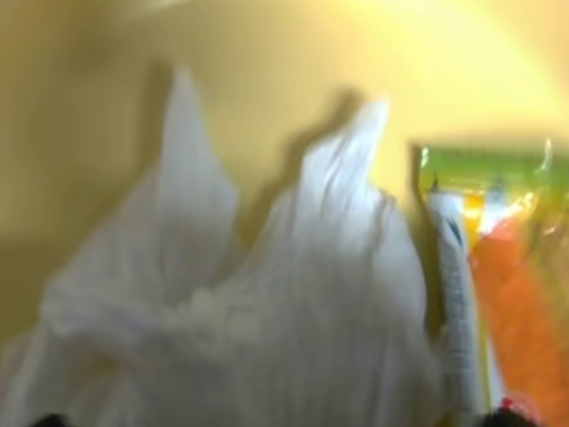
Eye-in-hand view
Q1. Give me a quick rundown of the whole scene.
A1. A crumpled white item with two pointed ends sticking up fills the left and middle of a yellowish surface. A shiny, colorful packet lies to its right, cut off by the frame edge. The image is blurry, with a bright patch of light toward the upper right.

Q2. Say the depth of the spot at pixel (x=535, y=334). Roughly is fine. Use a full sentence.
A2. Relative to the camera, the spot at pixel (x=535, y=334) sits at a depth of 12 cm.

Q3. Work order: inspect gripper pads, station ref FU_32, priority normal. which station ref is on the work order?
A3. The station ref is FU_32.

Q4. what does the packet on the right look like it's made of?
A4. It looks like thin, shiny plastic film.

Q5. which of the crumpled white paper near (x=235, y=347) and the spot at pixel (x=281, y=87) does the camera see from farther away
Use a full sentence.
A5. As for the crumpled white paper near (x=235, y=347) and the spot at pixel (x=281, y=87), the farther away is the spot at pixel (x=281, y=87).

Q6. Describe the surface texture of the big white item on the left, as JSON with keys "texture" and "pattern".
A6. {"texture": "crumpled and wrinkled", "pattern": "none visible"}

